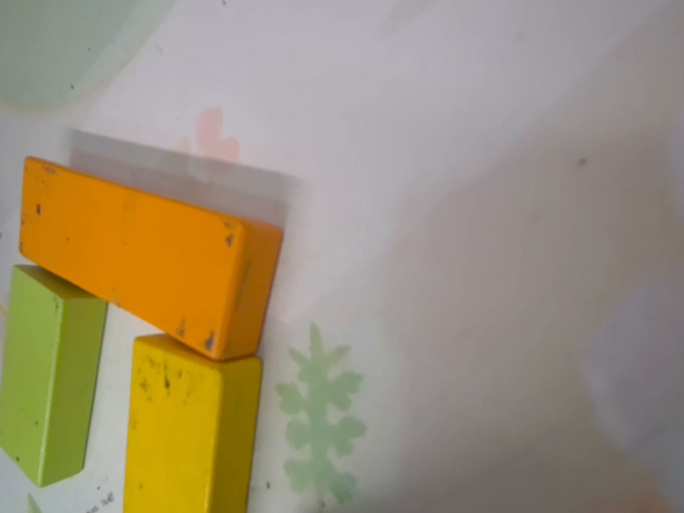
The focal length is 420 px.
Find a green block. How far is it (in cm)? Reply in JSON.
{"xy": [56, 315], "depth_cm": 12.0}
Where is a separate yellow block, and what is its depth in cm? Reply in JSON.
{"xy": [194, 399], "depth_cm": 9.3}
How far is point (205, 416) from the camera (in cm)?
9.2
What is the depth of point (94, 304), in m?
0.127
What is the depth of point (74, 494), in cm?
15.0
